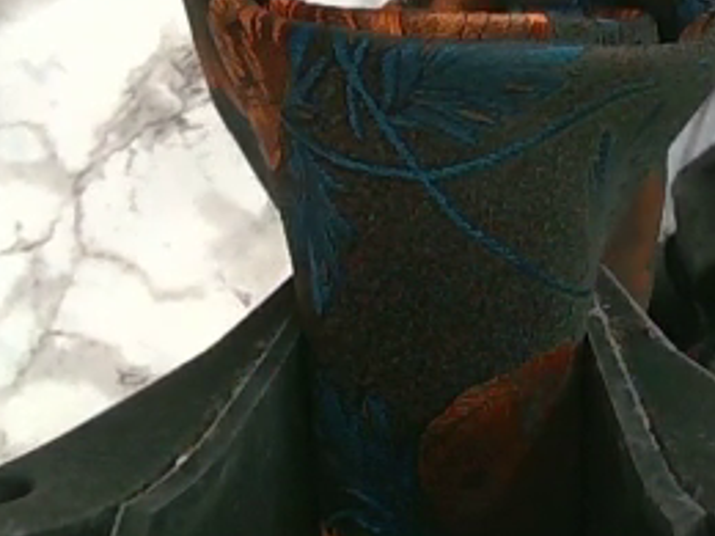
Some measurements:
Q: Is point [521, 152] in front of point [125, 358], as seen from the camera? Reply YES or NO.
A: YES
Q: I'd like the distance from the camera to point [650, 92]. [cm] Round it.
A: Approx. 10 centimeters
Q: Using depth, how far is point [125, 358] from point [188, 438]? [cm] Round it.
A: Approx. 39 centimeters
Q: how far away is point [386, 479] from the camera in this shot
[cm] Round it.
A: Approx. 12 centimeters
Q: i need the depth for point [559, 298]
[cm] Round it.
A: Approx. 11 centimeters
Q: What's the spatial distance between point [521, 152] and point [559, 298]? [cm] Round it.
A: Approx. 2 centimeters
